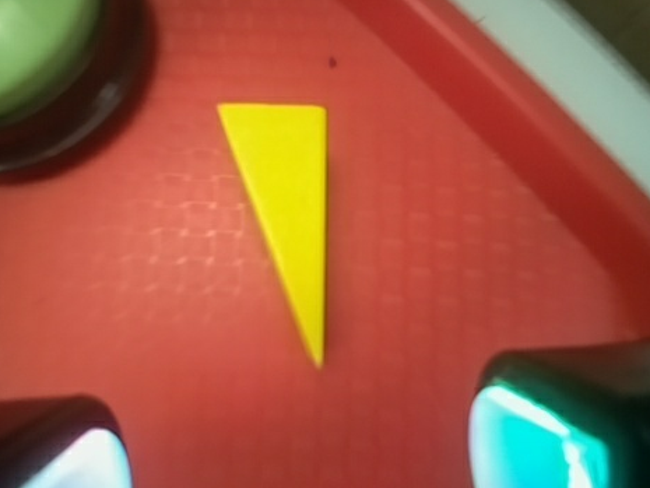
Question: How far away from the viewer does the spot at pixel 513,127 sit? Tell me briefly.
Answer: It's about 14.4 centimeters away.

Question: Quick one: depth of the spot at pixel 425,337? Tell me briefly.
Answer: Its depth is about 13.9 centimeters.

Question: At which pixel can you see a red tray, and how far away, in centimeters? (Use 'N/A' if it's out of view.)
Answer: 441,281, 14.2 centimeters

